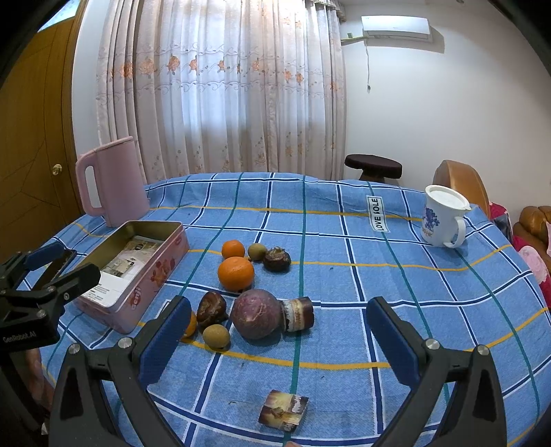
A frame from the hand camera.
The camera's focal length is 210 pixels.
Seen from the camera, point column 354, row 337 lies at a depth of 193 millimeters.
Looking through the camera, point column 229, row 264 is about 257 millimeters away.
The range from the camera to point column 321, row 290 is 258 millimeters.
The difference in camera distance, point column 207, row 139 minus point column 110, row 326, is 1015 millimeters.
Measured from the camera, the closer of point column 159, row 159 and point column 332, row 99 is point column 159, row 159.
